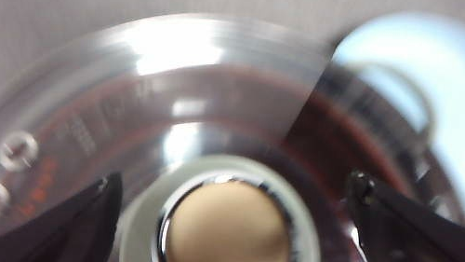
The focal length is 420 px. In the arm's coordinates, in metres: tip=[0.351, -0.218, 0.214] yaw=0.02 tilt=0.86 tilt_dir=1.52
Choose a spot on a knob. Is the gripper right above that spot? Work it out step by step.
Knob: pixel (224, 243)
Spot straight below the gripper: (234, 190)
Error right in the image ≈ -0.002 m
Error up in the image ≈ -0.016 m
Image right, in the arm's axes = (cos(yaw), sin(yaw)) = (cos(0.02), sin(0.02)) = (1.000, 0.020)
Image up, in the arm's axes = (-sin(yaw), cos(yaw)) = (-0.020, 1.000)
Move = error right * image right + error up * image up = -0.002 * (1.000, 0.020) + (-0.016) * (-0.020, 1.000) = (-0.002, -0.016) m
Goal = tip + move = (0.351, -0.218) + (-0.002, -0.016) = (0.349, -0.234) m
Distance to move = sqrt((-0.002)^2 + (-0.016)^2) = 0.016 m
Lined up (within 0.02 m)? 0.016 < 0.02, so yes
